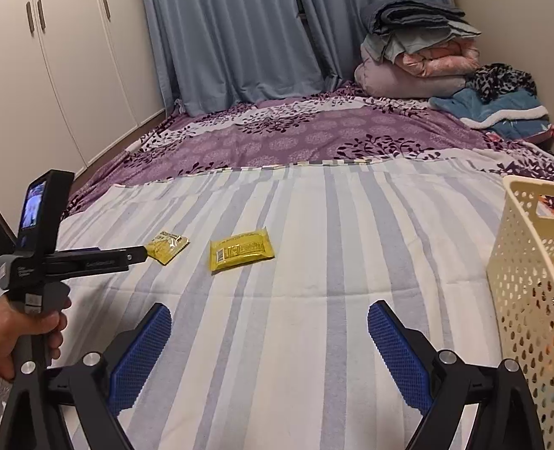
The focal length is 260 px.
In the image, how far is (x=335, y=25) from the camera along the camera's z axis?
1093mm

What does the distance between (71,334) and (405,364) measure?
15.17 inches

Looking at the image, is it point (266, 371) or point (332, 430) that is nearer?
point (332, 430)

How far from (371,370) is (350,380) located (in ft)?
0.06

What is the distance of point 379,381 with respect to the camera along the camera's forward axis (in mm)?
164

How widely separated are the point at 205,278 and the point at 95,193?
0.81 metres

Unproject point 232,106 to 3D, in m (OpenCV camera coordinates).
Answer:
(-0.255, -0.698, 1.392)

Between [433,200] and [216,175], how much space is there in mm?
548

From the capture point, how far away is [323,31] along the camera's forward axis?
42.58 inches

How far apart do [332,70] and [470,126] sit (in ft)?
2.64

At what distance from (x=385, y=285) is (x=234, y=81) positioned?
4.801ft

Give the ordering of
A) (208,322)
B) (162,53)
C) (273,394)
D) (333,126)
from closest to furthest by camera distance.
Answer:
(273,394)
(208,322)
(333,126)
(162,53)

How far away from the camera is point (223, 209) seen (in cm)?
42.6

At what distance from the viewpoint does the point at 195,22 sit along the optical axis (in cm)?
107.1

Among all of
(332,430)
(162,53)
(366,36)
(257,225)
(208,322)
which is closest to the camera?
(332,430)

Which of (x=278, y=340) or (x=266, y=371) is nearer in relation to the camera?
(x=266, y=371)

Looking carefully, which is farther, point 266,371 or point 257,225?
point 257,225

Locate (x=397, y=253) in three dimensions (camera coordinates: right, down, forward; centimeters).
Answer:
(13.4, 3.1, 26.4)

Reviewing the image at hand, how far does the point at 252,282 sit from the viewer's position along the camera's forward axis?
27.6 centimetres

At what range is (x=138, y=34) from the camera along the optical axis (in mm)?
1020

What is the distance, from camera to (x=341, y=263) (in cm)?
27.3

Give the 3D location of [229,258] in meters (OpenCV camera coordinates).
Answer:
(-0.056, 0.040, 0.299)

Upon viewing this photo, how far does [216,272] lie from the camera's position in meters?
0.30
